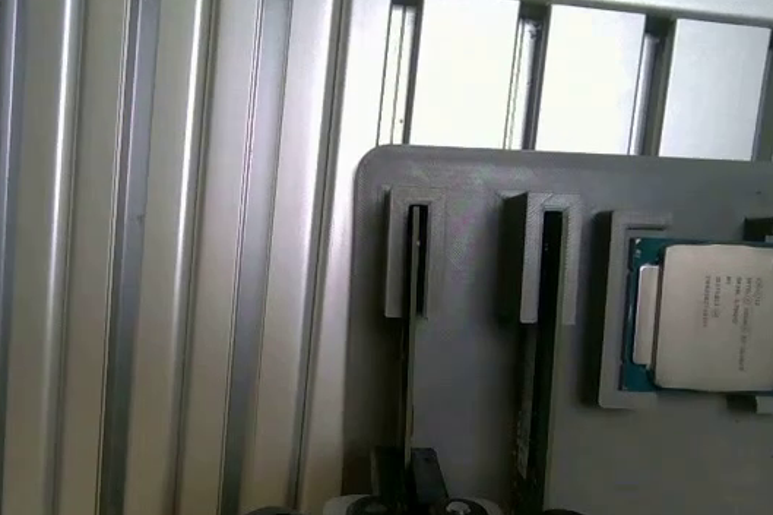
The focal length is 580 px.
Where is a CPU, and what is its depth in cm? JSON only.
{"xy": [715, 316], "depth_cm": 16.2}
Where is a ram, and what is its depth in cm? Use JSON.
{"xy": [411, 325], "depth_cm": 15.1}
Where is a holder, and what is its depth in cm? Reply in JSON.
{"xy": [466, 381], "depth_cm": 17.7}
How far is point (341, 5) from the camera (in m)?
0.18
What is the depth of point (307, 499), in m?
0.18
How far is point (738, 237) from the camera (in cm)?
17.4
